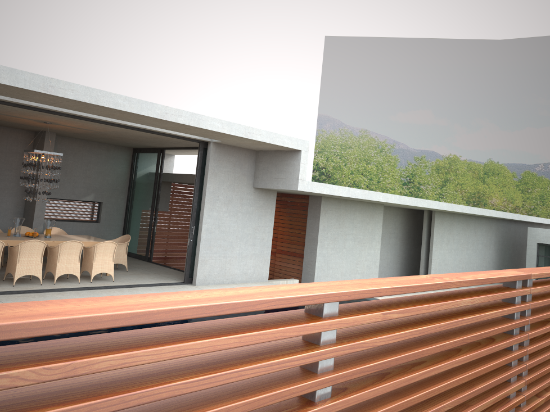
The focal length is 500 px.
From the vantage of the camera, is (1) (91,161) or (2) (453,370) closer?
(2) (453,370)

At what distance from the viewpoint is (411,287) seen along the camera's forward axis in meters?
1.92

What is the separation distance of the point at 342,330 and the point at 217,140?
9657mm

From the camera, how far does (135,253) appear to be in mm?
14674

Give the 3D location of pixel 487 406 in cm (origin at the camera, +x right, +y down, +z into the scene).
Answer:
(103, 97, 252)

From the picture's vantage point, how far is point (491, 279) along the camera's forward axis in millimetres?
2486

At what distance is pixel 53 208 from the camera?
13.8 m

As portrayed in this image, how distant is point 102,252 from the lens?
1046cm

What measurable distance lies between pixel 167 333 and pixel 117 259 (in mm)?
11286

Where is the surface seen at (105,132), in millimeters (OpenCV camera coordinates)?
(-3983, -1730, 11579)

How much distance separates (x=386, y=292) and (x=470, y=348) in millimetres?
938

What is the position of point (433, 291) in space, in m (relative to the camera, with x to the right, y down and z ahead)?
(5.84, 3.13, 18.69)

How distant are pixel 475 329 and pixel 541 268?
120 centimetres

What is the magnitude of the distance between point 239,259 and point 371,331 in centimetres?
1047

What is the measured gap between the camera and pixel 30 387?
106 cm

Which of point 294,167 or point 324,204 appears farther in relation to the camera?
point 324,204

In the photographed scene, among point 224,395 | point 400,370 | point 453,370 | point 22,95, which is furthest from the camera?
point 22,95

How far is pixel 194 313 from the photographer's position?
1189 mm

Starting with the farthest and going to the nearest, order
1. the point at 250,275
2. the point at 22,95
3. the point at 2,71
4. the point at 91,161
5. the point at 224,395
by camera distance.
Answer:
the point at 91,161 → the point at 250,275 → the point at 22,95 → the point at 2,71 → the point at 224,395

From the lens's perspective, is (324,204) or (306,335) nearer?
(306,335)

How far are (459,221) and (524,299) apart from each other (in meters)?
19.0

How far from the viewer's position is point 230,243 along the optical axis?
1196cm

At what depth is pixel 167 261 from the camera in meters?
17.0
